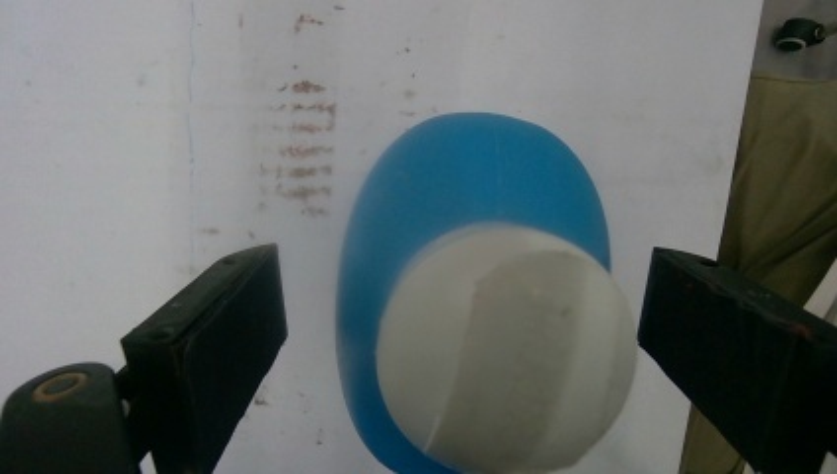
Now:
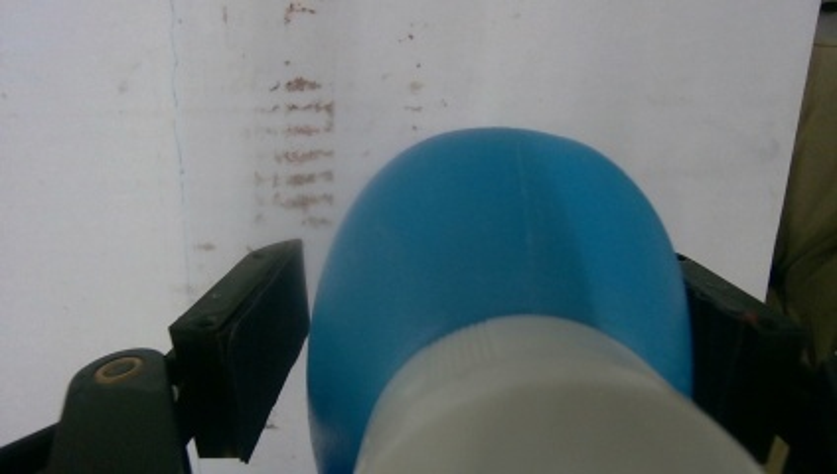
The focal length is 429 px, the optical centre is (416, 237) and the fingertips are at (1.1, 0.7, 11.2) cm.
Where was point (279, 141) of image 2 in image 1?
[284, 136]
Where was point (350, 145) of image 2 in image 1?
[348, 143]
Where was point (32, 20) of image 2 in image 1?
[62, 15]
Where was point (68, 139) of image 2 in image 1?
[86, 126]
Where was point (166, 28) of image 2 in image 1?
[186, 30]
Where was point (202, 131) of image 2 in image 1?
[213, 124]
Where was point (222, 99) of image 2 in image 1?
[233, 96]
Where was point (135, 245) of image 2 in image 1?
[143, 227]
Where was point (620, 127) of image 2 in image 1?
[589, 139]
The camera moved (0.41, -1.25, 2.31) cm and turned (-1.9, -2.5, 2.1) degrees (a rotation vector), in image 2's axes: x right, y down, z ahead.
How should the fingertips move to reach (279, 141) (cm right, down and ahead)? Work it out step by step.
Same point in image 1: (284, 136)
Lens distortion: small
Corrected for the turn = (284, 136) rotated by (1.9, 2.5, -2.1) degrees = (299, 127)
Disparity in x = 299 - 279 = 20 px
Pixels from centre = 299 - 416 = -117 px
Depth = (focal length · move right - pixels from centre · move ahead) / disparity = (429 · 0.41 - (-117) · 2.31) / 20 = (175.89 - (-270.27)) / 20 = 446.16 / 20 = 22.3 cm
Right of the camera = (x - centre x) · depth / focal length = (279 - 416) · 22.3 / 429 = -7.1 cm
Down from the camera = (y - centre y) · depth / focal length = (141 - 237) · 22.3 / 429 = -5.0 cm
From the fingertips = (right, down, depth) - fingertips = (-7.1, -5.0, 22.3) - (1.1, 0.7, 11.2) = (-8.2, -5.7, 11.1) cm
Would closing now pinch that exact spot? no
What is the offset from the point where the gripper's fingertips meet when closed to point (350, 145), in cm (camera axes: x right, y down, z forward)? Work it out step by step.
Same point in image 1: (348, 143)
Lens distortion: small
Corrected for the turn = (348, 143) rotated by (1.9, 2.5, -2.1) degrees = (363, 131)
Disparity in y = 131 - 145 = -14 px
Pixels from centre = 131 - 237 = -106 px
Depth = (focal length · move down - pixels from centre · move ahead) / disparity = (429 · (-1.25) - (-106) · 2.31) / (-14) = (-536.25 - (-244.86)) / (-14) = -291.39 / (-14) = 20.8 cm
Right of the camera = (x - centre x) · depth / focal length = (350 - 416) · 20.8 / 429 = -3.2 cm
Down from the camera = (y - centre y) · depth / focal length = (145 - 237) · 20.8 / 429 = -4.5 cm
From the fingertips = (right, down, depth) - fingertips = (-3.2, -4.5, 20.8) - (1.1, 0.7, 11.2) = (-4.3, -5.2, 9.6) cm
Would closing now pinch that exact spot? no
